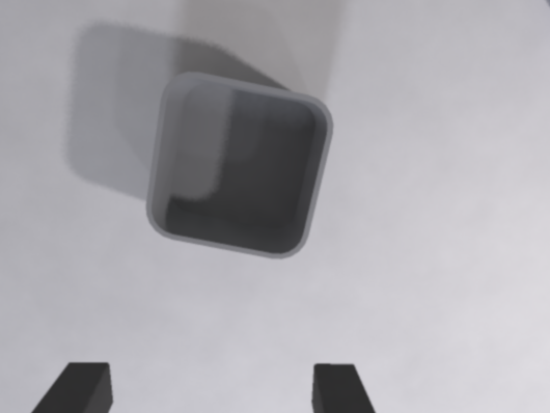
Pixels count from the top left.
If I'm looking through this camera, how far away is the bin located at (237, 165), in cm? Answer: Roughly 30.9 cm.
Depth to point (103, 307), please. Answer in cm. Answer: Roughly 33.6 cm.
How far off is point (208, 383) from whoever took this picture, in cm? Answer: Roughly 35.6 cm.
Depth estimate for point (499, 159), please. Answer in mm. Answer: Roughly 318 mm.
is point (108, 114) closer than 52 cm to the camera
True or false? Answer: True.
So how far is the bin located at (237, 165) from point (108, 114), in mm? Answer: Roughly 103 mm.
